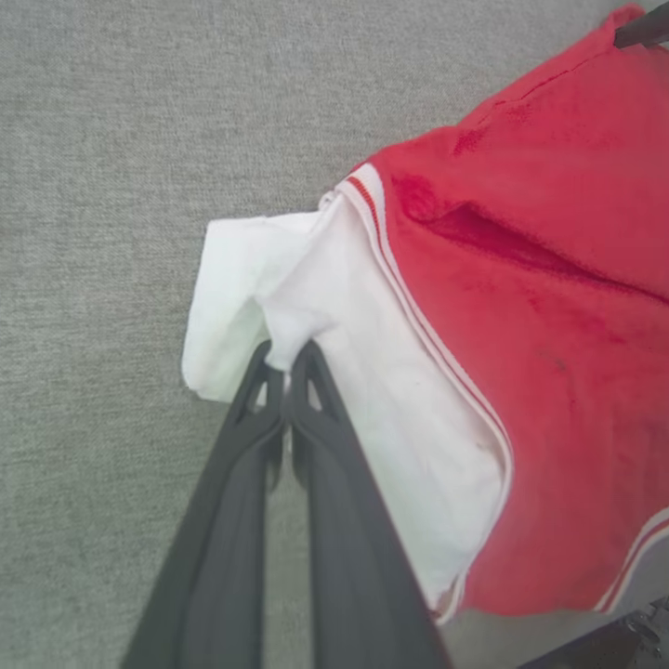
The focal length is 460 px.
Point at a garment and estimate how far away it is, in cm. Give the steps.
Pixel: (636, 258)
Endpoints: (450, 126), (666, 536)
Apparent size = √((666 - 450)² + (536 - 126)²) = 463 px
True size ≈ 20.8 cm
Distance from the camera = focal length × true size / apparent size = 460 × 20.8 / 463 = 20.7 cm
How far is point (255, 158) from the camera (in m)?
0.168
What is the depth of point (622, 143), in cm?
24.1
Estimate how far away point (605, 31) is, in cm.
25.2
